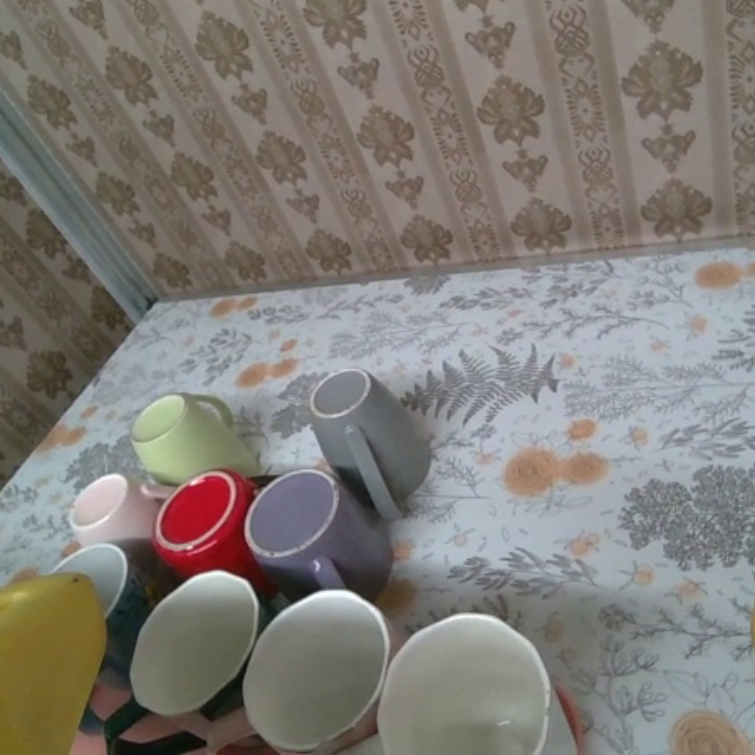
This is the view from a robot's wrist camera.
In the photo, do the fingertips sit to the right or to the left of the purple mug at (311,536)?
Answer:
Right
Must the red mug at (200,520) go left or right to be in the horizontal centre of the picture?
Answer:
Right
